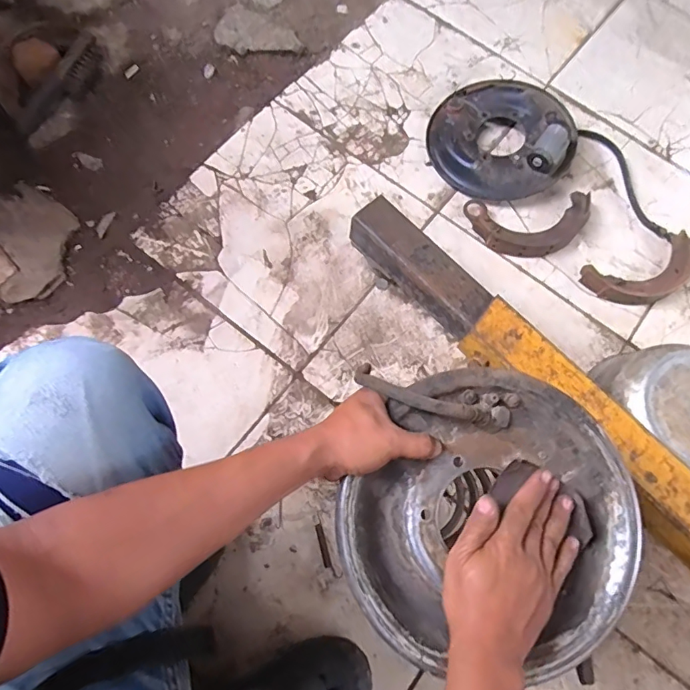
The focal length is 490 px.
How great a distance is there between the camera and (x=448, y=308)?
676 mm

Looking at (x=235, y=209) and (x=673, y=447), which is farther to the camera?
(x=235, y=209)

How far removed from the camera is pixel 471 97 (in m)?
0.95

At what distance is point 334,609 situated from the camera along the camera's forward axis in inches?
26.83

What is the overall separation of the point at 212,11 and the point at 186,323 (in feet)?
2.29

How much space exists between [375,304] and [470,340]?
0.719 feet

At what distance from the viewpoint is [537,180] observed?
0.89 metres

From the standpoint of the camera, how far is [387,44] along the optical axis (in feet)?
3.35

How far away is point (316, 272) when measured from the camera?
860 millimetres

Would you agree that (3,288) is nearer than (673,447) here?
No

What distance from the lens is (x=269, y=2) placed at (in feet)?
3.36

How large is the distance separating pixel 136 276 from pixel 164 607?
1.945 ft

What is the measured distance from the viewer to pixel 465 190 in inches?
35.70

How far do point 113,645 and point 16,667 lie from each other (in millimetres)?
84

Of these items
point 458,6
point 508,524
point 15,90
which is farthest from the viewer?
point 458,6

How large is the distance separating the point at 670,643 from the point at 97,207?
3.813ft

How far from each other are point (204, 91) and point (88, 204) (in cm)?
31.7

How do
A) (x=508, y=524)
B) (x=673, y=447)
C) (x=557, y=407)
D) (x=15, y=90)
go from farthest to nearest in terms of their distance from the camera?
(x=15, y=90) → (x=673, y=447) → (x=557, y=407) → (x=508, y=524)

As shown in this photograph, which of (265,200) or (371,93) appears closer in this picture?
(265,200)

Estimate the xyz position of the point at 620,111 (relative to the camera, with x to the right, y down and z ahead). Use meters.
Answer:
(0.564, -0.478, 0.996)

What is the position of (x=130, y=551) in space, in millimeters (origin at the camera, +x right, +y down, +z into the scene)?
(-143, 138, 325)

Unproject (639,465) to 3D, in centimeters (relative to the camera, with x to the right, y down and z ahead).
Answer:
(36.9, 15.2, 61.0)

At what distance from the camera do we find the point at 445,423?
0.47 meters
